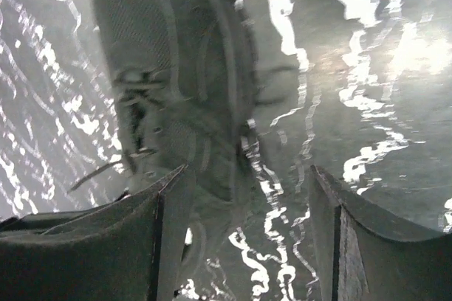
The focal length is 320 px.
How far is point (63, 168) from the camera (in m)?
0.406
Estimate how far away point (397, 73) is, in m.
0.235
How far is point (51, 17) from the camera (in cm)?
28.7
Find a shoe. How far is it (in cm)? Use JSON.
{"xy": [177, 40], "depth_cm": 20.0}
